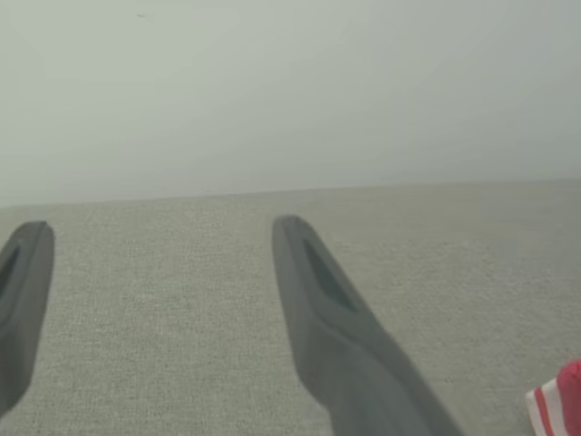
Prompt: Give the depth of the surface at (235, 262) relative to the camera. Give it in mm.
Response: 424 mm

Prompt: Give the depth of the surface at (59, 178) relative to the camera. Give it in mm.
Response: 719 mm

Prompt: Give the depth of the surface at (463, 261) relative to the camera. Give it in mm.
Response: 434 mm

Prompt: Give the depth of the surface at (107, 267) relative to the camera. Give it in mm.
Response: 415 mm

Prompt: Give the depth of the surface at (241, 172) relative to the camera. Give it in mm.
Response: 745 mm

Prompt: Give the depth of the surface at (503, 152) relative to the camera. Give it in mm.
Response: 788 mm

